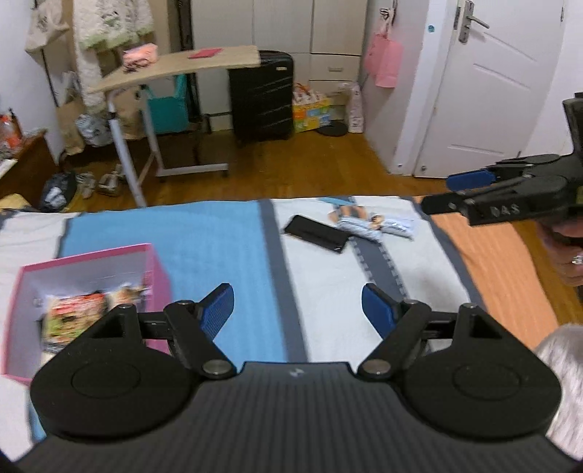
How far does the camera sit from the black packet at (x=316, y=232), in cm?
Roughly 50.6 cm.
How far does the camera sit from the loose snacks at (x=371, y=219), in cm?
Roughly 53.4 cm.
How far does the camera sit from the bed at (x=204, y=232), in cm?
Roughly 50.9 cm.
How far does the camera sit from the pink box at (x=109, y=254), in cm?
Roughly 34.0 cm.
How far does the camera sit from the spot at pixel (x=349, y=173), in cm?
Roughly 140.1 cm.
How far does the camera sit from the spot at pixel (x=484, y=266), in cm?
Roughly 45.0 cm.
